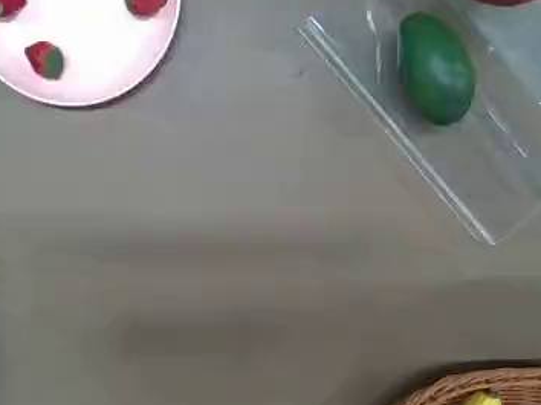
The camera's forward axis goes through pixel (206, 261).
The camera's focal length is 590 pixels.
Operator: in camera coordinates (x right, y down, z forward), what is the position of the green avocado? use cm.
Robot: (19.1, -15.3, 48.5)
